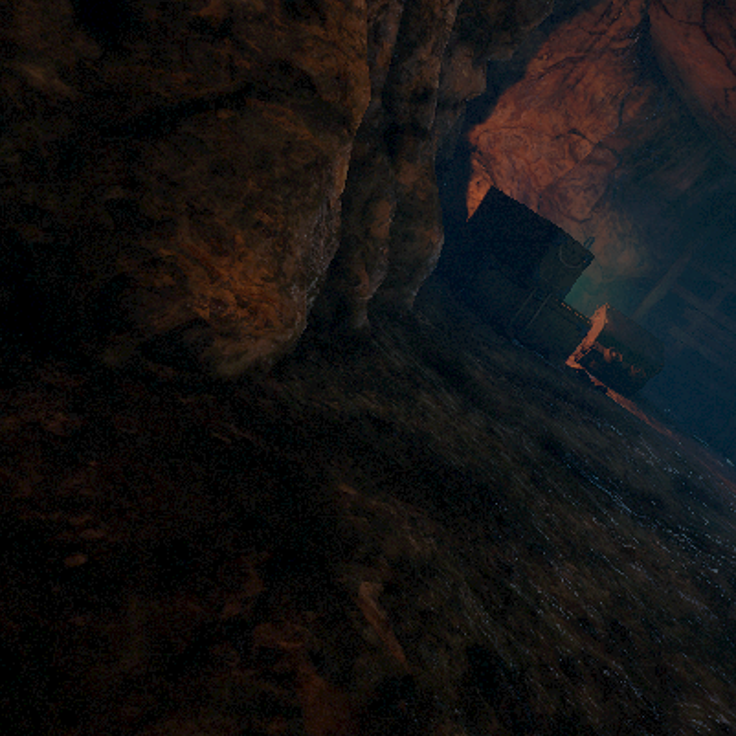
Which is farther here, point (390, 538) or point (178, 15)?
point (178, 15)

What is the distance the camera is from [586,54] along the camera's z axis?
948 centimetres

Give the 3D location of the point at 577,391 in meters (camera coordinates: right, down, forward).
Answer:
(2.76, 0.31, 7.40)

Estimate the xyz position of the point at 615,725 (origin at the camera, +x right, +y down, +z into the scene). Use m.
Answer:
(0.90, 1.30, 2.05)

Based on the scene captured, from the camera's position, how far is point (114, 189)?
2142 millimetres

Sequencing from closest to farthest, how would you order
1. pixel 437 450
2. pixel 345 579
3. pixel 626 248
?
pixel 345 579, pixel 437 450, pixel 626 248

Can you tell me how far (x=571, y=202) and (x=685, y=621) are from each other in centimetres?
1151

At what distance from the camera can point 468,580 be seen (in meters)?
2.34

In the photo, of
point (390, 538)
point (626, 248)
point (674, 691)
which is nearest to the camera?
point (390, 538)

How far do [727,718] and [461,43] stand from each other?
6.23 meters

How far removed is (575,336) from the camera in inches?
355

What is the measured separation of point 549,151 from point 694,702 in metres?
11.5

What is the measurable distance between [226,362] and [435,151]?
207 inches

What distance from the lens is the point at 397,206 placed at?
4.88 metres

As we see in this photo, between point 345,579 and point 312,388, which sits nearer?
point 345,579

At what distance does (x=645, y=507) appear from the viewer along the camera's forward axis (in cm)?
493

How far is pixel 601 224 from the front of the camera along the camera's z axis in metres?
13.0

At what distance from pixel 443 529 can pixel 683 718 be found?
126cm

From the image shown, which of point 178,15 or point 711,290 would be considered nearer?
point 178,15

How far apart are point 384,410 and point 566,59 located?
908cm

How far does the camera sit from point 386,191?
440 centimetres

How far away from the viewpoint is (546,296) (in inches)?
349

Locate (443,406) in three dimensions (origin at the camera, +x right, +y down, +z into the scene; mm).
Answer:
(518, 257, 3907)
